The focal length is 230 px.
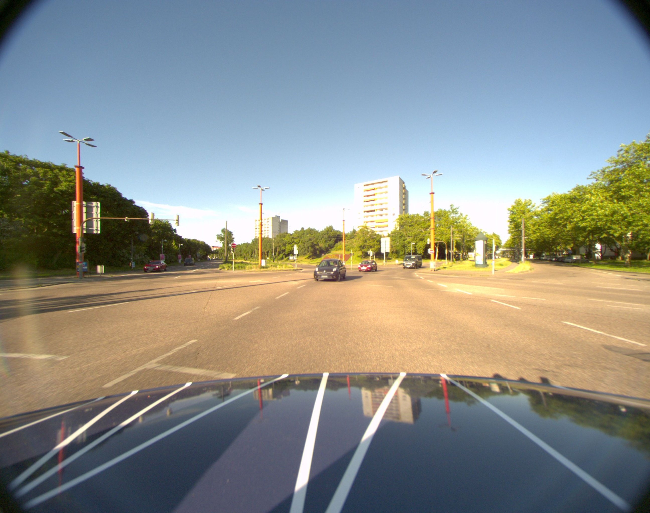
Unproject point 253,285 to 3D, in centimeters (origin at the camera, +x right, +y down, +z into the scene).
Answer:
(-448, 161, 1406)

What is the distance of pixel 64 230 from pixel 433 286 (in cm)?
3937

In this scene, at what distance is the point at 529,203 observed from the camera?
141 ft

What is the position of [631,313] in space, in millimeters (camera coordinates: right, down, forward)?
(10180, 1815, 7617)

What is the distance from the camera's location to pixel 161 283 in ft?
51.9

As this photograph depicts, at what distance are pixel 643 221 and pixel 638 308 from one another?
28515 millimetres

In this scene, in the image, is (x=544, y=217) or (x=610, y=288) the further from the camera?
(x=544, y=217)

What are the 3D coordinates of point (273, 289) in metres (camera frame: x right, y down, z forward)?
(-2.84, 1.62, 12.26)

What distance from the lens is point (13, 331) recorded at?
18.4 ft

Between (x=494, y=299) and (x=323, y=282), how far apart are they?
915 centimetres

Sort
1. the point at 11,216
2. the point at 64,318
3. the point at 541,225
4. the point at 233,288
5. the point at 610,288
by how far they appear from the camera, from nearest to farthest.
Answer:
the point at 64,318 < the point at 233,288 < the point at 610,288 < the point at 11,216 < the point at 541,225

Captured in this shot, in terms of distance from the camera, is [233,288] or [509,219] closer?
[233,288]

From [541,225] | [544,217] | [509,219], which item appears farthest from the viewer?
[509,219]

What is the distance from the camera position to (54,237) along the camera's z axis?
25.4 m

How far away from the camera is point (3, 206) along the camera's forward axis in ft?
93.7

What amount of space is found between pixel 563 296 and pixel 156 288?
21.5 m

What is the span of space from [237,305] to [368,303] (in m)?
4.83

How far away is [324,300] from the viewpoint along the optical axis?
8.92 meters

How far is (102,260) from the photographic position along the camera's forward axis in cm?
3452

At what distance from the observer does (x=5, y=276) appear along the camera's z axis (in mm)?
21670

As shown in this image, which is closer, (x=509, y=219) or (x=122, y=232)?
(x=122, y=232)

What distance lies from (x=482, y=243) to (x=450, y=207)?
2325 cm

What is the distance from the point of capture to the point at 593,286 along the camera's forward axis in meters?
15.5
